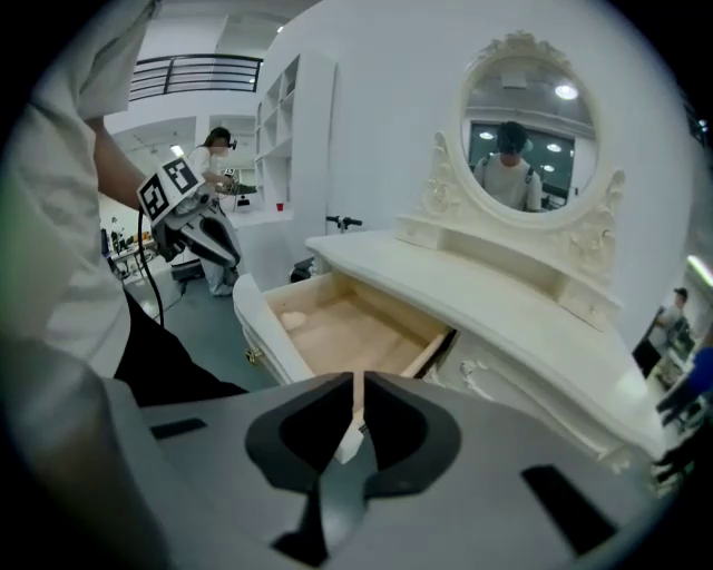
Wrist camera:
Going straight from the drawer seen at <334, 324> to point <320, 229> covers 0.92 m.
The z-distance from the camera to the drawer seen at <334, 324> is 0.39 m.
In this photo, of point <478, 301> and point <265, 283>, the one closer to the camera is point <478, 301>.
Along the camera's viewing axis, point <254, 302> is 0.28 m out.
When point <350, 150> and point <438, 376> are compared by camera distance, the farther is point <350, 150>.
